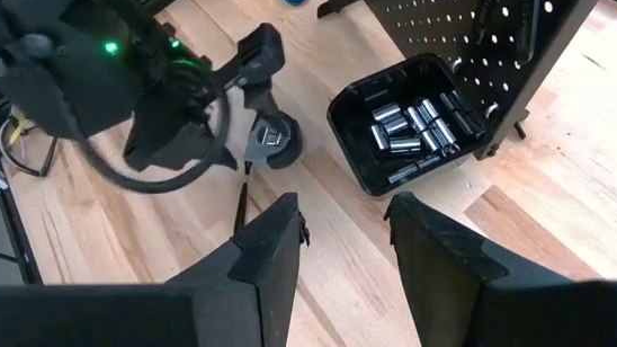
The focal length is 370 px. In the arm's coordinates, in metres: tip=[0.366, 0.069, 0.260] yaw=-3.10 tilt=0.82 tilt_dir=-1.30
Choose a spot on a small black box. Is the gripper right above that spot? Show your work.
Small black box: pixel (417, 134)
Where the gripper would land: (392, 281)
Error right in the image ≈ 0.035 m
Error up in the image ≈ 0.120 m
Image right, in the arm's axes = (cos(yaw), sin(yaw)) = (cos(-3.10), sin(-3.10)) = (-0.999, -0.042)
Image up, in the arm's axes = (-sin(yaw), cos(yaw)) = (0.042, -0.999)
Move = error right × image right + error up × image up = 0.035 × (-0.999, -0.042) + 0.120 × (0.042, -0.999) = (-0.030, -0.121) m
Target = tip + move = (0.366, 0.069) + (-0.030, -0.121) = (0.336, -0.052) m
Distance to move = √((-0.030)² + (-0.121)²) = 0.125 m
Lined up (within 0.02 m)? 0.125 ≥ 0.02, so no
